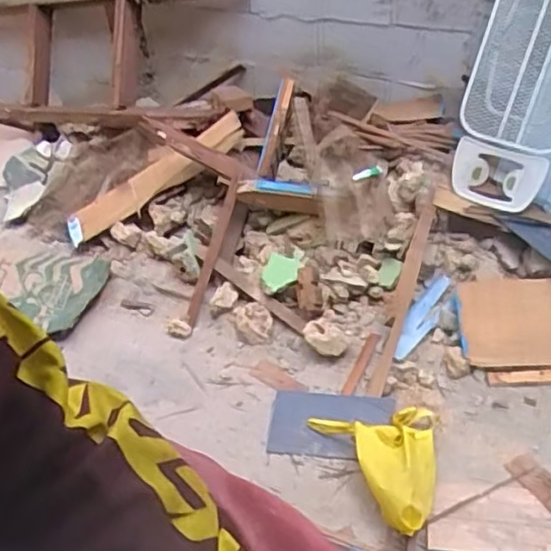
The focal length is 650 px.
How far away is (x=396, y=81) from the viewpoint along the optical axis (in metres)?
2.44

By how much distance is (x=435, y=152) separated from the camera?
218.0cm

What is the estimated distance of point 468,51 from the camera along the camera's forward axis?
2.26 m

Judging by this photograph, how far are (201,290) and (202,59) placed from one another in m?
1.05

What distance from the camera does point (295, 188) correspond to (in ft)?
7.28

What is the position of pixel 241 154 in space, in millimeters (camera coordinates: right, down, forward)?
(-124, -443, 2393)

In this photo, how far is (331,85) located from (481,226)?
2.558ft

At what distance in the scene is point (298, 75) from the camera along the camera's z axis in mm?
2482

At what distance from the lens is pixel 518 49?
2.10 m

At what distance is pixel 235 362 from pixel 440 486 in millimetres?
746

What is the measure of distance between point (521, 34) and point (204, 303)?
1.38 meters

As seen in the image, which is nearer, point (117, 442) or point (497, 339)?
point (117, 442)

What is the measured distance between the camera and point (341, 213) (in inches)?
85.67

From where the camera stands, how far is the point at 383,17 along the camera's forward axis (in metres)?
2.35

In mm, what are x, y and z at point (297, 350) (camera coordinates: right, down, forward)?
(70, 239, 2053)

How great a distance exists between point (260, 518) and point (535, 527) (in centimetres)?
125.0

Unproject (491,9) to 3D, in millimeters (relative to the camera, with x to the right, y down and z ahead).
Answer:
(734, -907, 2194)

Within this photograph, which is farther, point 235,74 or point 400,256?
point 235,74

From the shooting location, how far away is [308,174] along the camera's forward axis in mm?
2365

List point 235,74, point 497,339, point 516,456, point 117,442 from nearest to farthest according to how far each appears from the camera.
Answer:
point 117,442 → point 516,456 → point 497,339 → point 235,74

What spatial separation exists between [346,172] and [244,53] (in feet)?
2.51

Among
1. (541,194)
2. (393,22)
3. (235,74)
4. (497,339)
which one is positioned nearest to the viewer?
(497,339)
